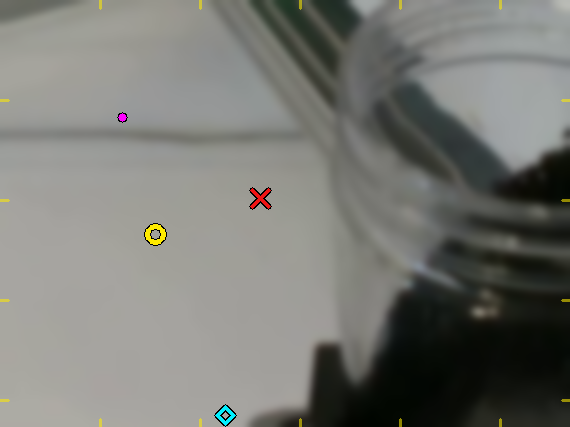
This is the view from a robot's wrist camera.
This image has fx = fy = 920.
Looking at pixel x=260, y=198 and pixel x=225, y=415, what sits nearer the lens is pixel x=225, y=415.
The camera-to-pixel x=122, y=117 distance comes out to 84.2 cm.
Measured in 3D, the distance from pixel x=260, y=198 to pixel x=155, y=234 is 9.3 cm.
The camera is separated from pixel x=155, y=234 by 75.2 cm.
